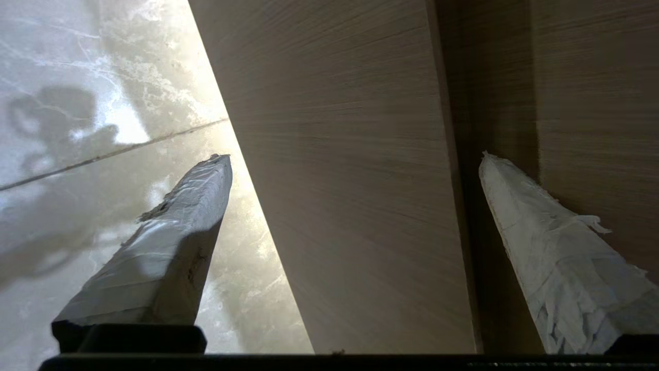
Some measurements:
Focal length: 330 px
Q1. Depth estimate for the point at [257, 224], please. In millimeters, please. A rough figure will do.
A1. 498

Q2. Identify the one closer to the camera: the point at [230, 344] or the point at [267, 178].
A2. point at [267, 178]

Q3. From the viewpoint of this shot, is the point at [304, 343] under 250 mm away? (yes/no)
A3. no

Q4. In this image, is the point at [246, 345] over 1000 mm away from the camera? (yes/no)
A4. no

